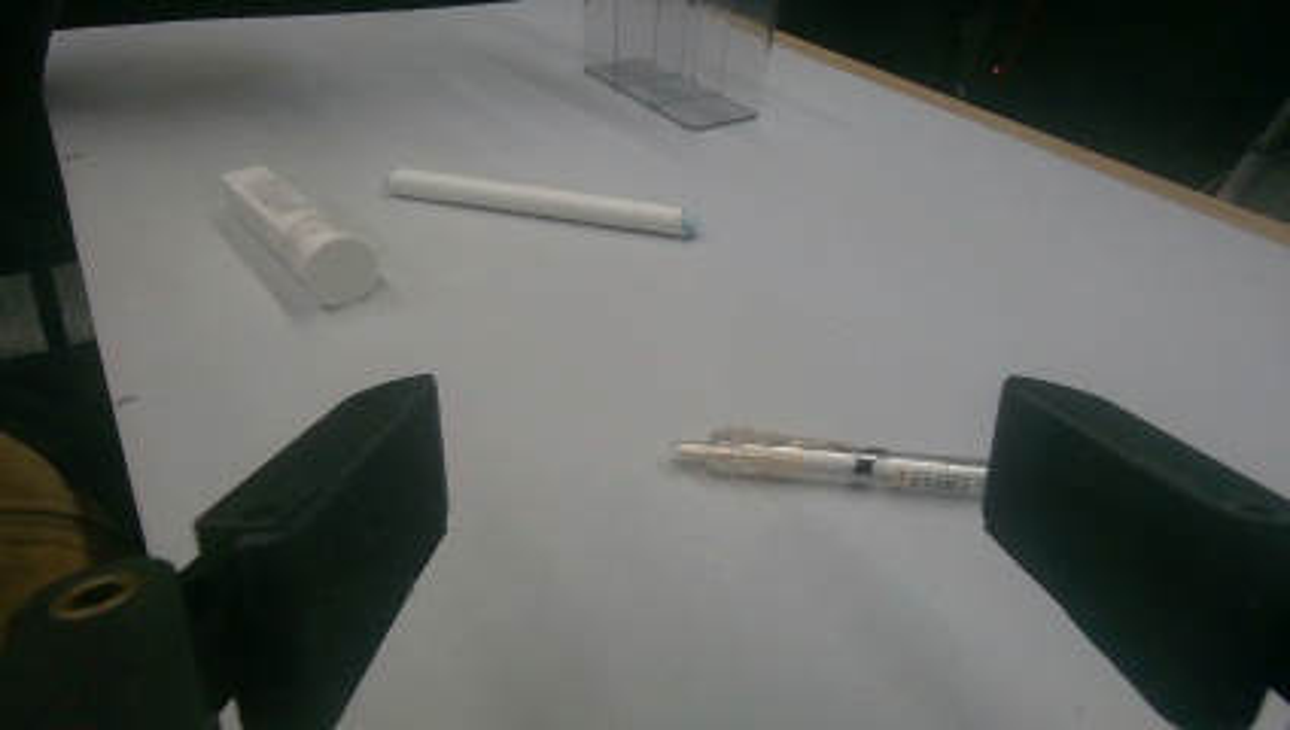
(1) Need depth of the tube from the camera. In centimetres, please.
Solution: Depth: 23.5 cm.
(2) width of the tube, in centimetres?
Solution: About 2.2 cm, judging by the image.
(3) How far does the organizer lie from the point of view of this shot, in centimetres?
Solution: Looks like 39.9 cm.
(4) Of the pen and the stick, which lies nearer to the camera?
Solution: I'd say the pen.
